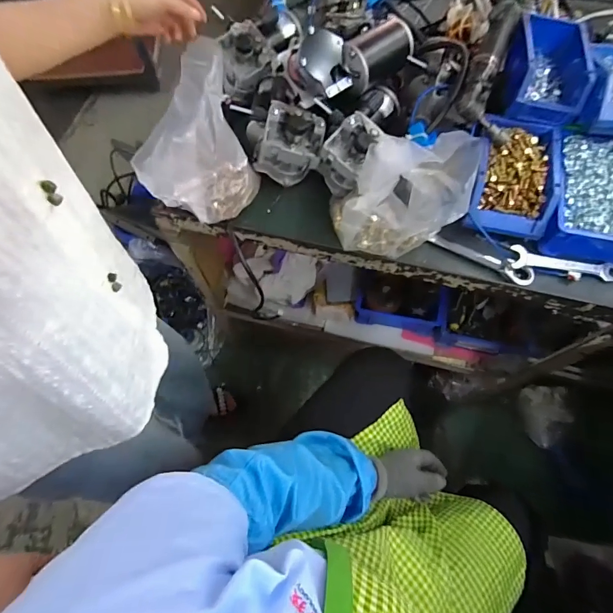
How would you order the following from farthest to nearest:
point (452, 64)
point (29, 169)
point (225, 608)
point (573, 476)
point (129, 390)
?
point (573, 476)
point (452, 64)
point (129, 390)
point (29, 169)
point (225, 608)

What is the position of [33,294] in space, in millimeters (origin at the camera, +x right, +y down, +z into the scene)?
(-203, -9, 281)

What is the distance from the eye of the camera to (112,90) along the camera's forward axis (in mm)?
1920

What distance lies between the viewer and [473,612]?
0.515m

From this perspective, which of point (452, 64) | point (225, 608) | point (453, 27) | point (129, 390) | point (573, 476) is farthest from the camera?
point (573, 476)

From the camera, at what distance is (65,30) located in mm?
469

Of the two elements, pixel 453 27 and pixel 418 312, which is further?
pixel 418 312

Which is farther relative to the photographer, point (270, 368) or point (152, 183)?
point (270, 368)

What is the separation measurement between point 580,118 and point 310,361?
2.996 ft

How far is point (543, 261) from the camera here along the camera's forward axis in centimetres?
56.6

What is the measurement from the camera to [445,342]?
0.935m

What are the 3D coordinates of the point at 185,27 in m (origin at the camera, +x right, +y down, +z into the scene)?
(-0.179, -0.414, 0.562)

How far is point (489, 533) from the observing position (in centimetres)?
59.0

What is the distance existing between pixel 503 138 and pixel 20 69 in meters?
0.648

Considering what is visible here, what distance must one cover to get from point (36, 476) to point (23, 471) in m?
0.015

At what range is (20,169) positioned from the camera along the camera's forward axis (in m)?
0.296

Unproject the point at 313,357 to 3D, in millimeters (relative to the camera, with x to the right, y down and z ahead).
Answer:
(25, 169, 1246)

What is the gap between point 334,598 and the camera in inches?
10.07

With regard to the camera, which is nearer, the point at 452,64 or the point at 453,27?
the point at 452,64

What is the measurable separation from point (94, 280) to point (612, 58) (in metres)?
0.820

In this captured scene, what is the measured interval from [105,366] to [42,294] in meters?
0.097

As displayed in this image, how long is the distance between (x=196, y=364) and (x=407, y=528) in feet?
2.098

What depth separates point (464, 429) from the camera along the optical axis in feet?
3.795
